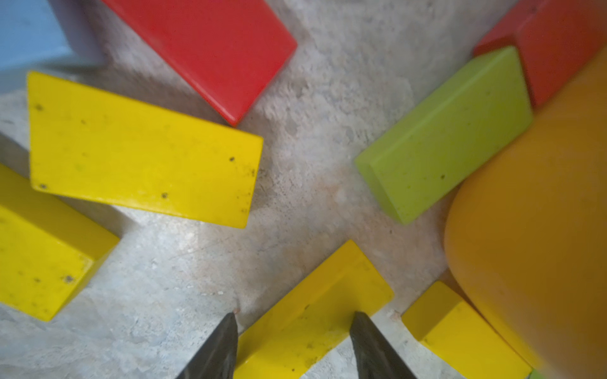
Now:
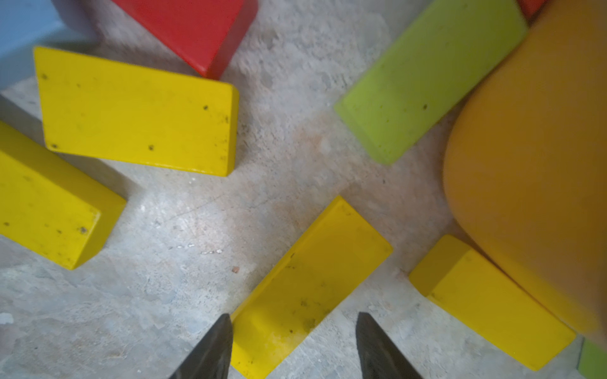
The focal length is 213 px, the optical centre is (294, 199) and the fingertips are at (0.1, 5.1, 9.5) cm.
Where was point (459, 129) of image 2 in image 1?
[466, 196]
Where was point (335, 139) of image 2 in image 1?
[351, 190]
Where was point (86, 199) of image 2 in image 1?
[76, 245]
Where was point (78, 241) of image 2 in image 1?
[61, 290]
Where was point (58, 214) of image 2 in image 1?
[38, 261]
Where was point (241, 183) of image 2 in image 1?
[253, 226]
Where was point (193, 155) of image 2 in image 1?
[211, 206]
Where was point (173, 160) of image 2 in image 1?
[188, 210]
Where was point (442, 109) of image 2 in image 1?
[456, 180]
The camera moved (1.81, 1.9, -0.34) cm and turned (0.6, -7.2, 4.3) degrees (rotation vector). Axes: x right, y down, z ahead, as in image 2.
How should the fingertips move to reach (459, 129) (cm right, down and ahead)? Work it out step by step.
Match in image 1: (466, 196)
Lens distortion: small
Corrected for the turn = (466, 196) rotated by (-0.6, 7.2, -4.3) degrees = (515, 182)
Shift in x = 515 - 459 = 56 px
Pixels from centre = 515 - 294 = 221 px
Depth = (focal length × move right - pixels from centre × move ahead) / shift = (213 × 1.81 - 221 × (-0.34)) / 56 = (385.53 - (-75.14)) / 56 = 460.67 / 56 = 8.2 cm
Right of the camera ≈ 6.4 cm
Down from the camera ≈ -2.5 cm
Offset = (right, down, depth) - fingertips = (6.4, -2.5, 8.2) - (0.1, 5.1, 9.5) = (6.3, -7.6, -1.3) cm
Would closing now pinch that exact spot? no
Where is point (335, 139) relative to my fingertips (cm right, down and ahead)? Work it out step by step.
Match in image 1: (351, 190)
Lens distortion: small
Corrected for the turn = (351, 190) rotated by (-0.6, 7.2, -4.3) degrees = (380, 186)
Shift in y = 186 - 139 = 47 px
Pixels from centre = 186 - 199 = -13 px
Depth = (focal length × move down - pixels from centre × move ahead) / shift = (213 × 1.9 - (-13) × (-0.34)) / 47 = (404.7 - 4.42) / 47 = 400.28 / 47 = 8.5 cm
Right of the camera = (x - centre x) × depth / focal length = (335 - 294) × 8.5 / 213 = 1.6 cm
Down from the camera = (y - centre y) × depth / focal length = (139 - 199) × 8.5 / 213 = -2.4 cm
Offset = (right, down, depth) - fingertips = (1.6, -2.4, 8.5) - (0.1, 5.1, 9.5) = (1.5, -7.5, -1.0) cm
Would closing now pinch that exact spot? no
